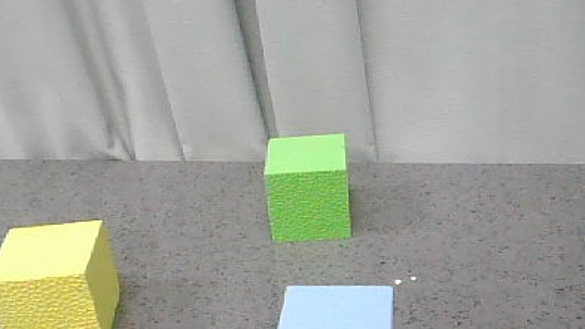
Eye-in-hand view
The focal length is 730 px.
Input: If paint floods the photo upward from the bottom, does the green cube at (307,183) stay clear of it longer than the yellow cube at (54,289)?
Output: Yes.
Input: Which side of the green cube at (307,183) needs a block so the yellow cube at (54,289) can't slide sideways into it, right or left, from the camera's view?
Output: Left.
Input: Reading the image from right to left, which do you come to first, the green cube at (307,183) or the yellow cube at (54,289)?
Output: The green cube.
